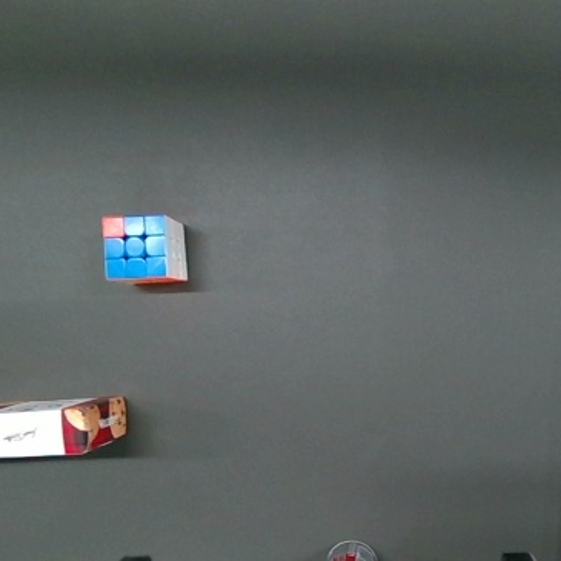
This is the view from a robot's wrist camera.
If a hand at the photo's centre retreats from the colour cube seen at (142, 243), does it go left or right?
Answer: right
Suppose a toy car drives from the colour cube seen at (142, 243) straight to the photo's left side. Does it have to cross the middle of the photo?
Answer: no
